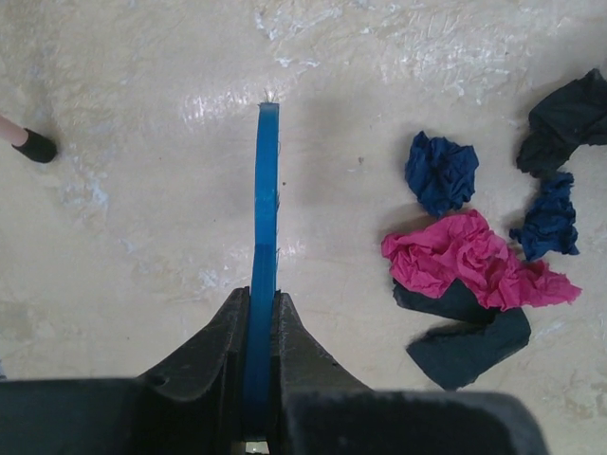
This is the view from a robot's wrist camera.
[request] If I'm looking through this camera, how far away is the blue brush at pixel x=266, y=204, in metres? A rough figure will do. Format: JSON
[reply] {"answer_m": 0.16}
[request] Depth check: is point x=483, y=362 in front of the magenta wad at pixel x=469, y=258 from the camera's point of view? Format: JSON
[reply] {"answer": false}
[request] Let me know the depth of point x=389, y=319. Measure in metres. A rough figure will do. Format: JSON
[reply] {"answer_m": 0.31}
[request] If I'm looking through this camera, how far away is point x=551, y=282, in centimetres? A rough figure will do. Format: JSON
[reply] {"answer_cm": 26}
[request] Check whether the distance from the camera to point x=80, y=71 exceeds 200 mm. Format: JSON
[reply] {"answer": true}
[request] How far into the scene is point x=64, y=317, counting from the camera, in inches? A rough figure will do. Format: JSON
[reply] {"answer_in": 14}
